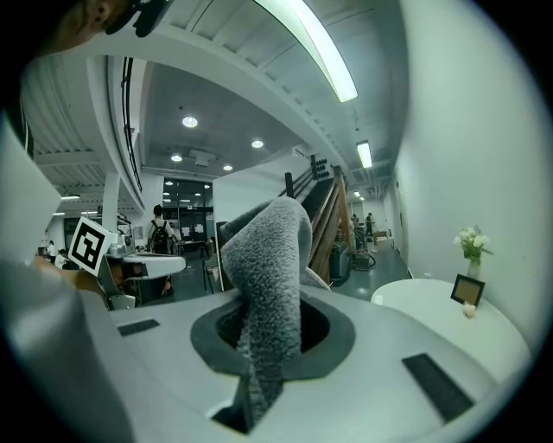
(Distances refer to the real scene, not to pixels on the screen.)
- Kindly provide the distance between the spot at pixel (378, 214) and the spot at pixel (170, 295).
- Roughly 7.07 metres.
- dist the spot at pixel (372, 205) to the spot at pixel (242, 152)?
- Roughly 6.33 metres.
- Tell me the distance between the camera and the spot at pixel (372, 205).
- Roughly 4.73 metres.
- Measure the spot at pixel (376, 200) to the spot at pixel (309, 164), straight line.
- Roughly 3.15 metres.
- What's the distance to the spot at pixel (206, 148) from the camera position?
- Roughly 5.00 metres.
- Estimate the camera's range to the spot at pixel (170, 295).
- Roughly 1.93 metres.
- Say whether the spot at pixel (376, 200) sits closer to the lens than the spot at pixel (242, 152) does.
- Yes.
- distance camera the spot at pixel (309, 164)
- Roughly 4.97 metres.
